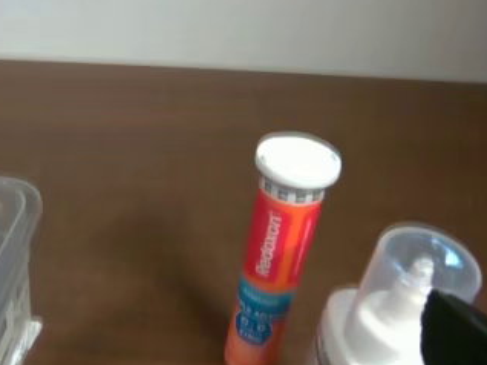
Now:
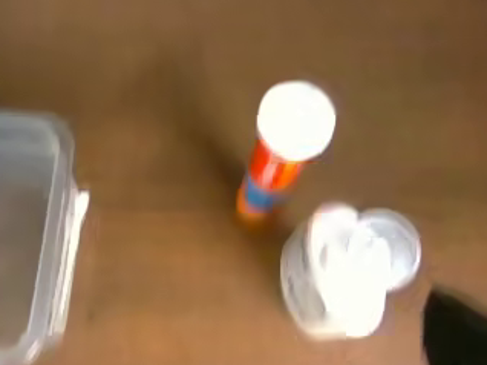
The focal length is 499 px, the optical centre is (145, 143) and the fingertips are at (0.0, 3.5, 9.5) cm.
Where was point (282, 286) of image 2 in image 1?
out of view
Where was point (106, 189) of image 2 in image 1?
[65, 329]
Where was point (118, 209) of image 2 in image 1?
[78, 352]
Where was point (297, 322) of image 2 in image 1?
out of view
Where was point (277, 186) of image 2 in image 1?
[279, 275]
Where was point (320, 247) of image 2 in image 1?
[344, 315]
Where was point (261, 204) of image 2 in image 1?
[257, 325]
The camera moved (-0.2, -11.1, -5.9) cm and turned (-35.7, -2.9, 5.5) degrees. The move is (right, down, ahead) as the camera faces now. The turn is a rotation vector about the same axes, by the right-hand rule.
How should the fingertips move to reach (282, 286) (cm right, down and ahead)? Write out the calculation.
In image 1: out of view, so can't triangulate
Depth by eye ≈ 32.1 cm
Right of the camera = (x - centre x) · depth / focal length = (282 - 145) · 32.1 / 499 = 8.8 cm
Down from the camera = (y - centre y) · depth / focal length = (286 - 143) · 32.1 / 499 = 9.2 cm
Offset = (right, down, depth) - fingertips = (8.8, 9.2, 32.1) - (0.0, 3.5, 9.5) = (8.8, 5.7, 22.6) cm
If I closed now, would that point be between the fingertips? no
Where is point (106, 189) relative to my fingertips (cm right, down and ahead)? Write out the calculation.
In image 1: (65, 329)
Lens distortion: small
Without the rotation = (65, 329) rotated by (35.7, 2.9, -5.5) degrees = (96, 13)
Disparity in y = 13 - 189 = -176 px
Pixels from centre = 13 - 143 = -130 px
Depth = (focal length · move down - pixels from centre · move ahead) / disparity = (499 · (-11.1) - (-130) · (-5.9)) / (-176) = (-5538.9 - 767) / (-176) = -6305.9 / (-176) = 35.8 cm
Right of the camera = (x - centre x) · depth / focal length = (106 - 145) · 35.8 / 499 = -2.8 cm
Down from the camera = (y - centre y) · depth / focal length = (189 - 143) · 35.8 / 499 = 3.3 cm
Offset = (right, down, depth) - fingertips = (-2.8, 3.3, 35.8) - (0.0, 3.5, 9.5) = (-2.8, -0.2, 26.3) cm
If I closed now, would that point be between the fingertips? no
